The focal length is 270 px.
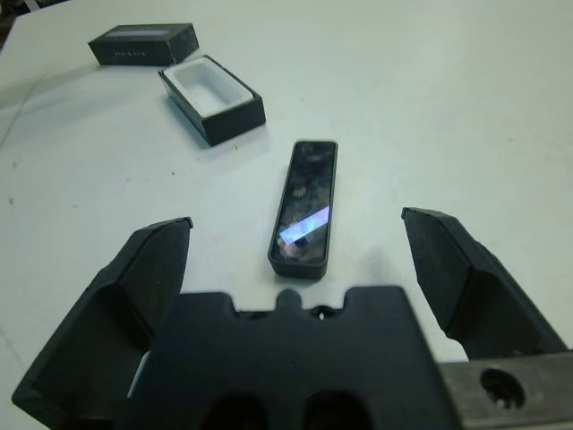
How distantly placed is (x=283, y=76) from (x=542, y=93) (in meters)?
0.22

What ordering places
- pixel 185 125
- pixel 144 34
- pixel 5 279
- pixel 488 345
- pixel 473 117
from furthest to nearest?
pixel 144 34 > pixel 185 125 > pixel 473 117 > pixel 5 279 > pixel 488 345

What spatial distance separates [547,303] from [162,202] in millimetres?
212

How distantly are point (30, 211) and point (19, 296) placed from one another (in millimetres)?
69

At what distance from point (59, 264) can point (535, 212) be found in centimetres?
26.7

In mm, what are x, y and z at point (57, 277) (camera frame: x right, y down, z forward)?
(-131, 26, 144)

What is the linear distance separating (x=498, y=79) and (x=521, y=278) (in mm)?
198

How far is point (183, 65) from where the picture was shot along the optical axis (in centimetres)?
24.3

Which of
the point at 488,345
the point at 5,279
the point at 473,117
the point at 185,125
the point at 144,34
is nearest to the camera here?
the point at 488,345

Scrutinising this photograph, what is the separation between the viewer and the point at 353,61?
0.876 feet

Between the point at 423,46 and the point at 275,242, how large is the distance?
0.932 feet

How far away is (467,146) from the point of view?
0.590ft

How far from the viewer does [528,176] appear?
0.16 m

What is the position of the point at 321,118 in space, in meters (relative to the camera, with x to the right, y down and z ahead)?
(0.021, -0.089, 0.213)

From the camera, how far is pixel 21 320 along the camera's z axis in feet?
0.43

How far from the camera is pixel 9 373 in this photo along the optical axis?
0.379 feet

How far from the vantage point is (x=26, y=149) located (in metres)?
0.22

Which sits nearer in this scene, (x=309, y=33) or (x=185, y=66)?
(x=185, y=66)

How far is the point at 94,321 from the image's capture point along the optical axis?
0.220ft

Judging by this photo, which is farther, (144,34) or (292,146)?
(144,34)

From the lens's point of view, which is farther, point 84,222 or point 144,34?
point 144,34

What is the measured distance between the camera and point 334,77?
250mm

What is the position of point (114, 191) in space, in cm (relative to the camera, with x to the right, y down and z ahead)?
(-12.4, -2.6, 18.2)
